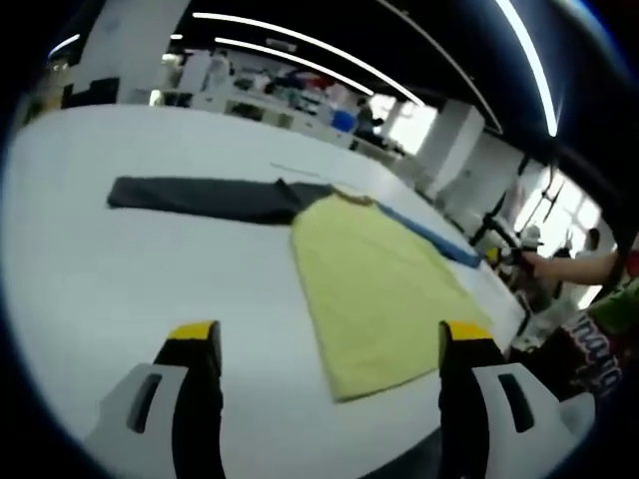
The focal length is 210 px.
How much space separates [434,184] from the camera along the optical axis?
3795 millimetres

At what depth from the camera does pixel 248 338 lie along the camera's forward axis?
0.498 feet

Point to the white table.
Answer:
[100,289]

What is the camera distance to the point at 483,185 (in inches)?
144.31

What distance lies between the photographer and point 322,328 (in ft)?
0.624

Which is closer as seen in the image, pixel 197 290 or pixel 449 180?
pixel 197 290

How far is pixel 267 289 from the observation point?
20.3 cm

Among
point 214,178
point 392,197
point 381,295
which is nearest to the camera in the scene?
point 381,295

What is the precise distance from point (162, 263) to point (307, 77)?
635.0 centimetres

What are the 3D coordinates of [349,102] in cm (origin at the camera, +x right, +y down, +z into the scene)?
(63.9, -389.7, 540.5)

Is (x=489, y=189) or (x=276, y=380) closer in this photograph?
(x=276, y=380)

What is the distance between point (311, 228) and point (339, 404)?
0.801ft

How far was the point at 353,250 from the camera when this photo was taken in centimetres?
32.2

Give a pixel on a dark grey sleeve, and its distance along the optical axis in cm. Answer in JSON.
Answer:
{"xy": [195, 197], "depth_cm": 26.4}

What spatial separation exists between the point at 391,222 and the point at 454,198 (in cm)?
475.2

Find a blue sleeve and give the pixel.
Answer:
(429, 235)

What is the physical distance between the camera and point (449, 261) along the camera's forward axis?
0.471 metres

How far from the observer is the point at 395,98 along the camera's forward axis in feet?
16.392

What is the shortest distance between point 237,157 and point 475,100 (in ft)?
15.082

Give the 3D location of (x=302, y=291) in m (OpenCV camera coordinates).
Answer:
(-0.028, 0.062, 0.221)
